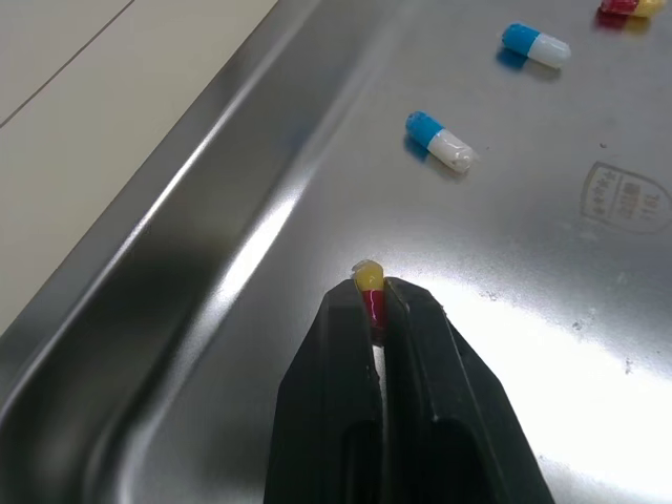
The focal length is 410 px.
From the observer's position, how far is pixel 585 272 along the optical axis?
0.337ft

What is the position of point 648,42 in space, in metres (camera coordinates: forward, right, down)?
(0.137, 0.105, -0.070)

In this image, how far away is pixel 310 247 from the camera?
11.2cm

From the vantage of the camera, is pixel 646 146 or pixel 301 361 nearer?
pixel 301 361

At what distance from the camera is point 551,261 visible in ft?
0.344

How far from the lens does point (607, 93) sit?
0.129m

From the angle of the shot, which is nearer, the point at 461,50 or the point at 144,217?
the point at 144,217

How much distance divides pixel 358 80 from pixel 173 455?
0.119 meters

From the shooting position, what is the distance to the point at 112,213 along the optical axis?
96 mm

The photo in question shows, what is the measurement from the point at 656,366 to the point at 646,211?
0.042m

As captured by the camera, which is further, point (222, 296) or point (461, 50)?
point (461, 50)

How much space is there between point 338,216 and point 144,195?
49 millimetres

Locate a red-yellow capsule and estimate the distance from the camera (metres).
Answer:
[368,281], 0.099 metres

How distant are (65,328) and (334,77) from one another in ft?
0.338

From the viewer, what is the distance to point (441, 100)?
0.131 metres

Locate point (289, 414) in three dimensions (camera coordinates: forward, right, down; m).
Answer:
(0.063, -0.007, 0.025)

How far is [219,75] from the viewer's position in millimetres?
120

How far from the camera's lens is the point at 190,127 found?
0.109 m
